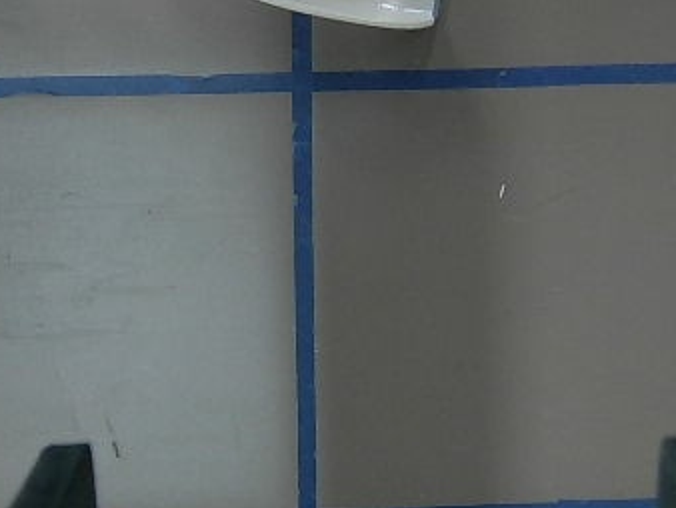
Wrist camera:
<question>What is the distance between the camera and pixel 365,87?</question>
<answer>46.1 centimetres, roughly.</answer>
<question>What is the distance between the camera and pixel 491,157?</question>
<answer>47.2 centimetres, roughly.</answer>
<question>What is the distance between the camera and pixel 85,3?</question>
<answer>44.3 centimetres, roughly.</answer>
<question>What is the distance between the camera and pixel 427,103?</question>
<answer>46.4 centimetres, roughly.</answer>
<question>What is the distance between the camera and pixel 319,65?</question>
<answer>45.7 centimetres, roughly.</answer>
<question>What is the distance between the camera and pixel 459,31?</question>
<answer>45.7 centimetres, roughly.</answer>
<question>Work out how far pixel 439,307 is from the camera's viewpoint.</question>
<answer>Approximately 49.0 centimetres.</answer>
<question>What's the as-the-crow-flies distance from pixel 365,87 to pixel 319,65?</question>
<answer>Around 2.5 centimetres, point to point.</answer>
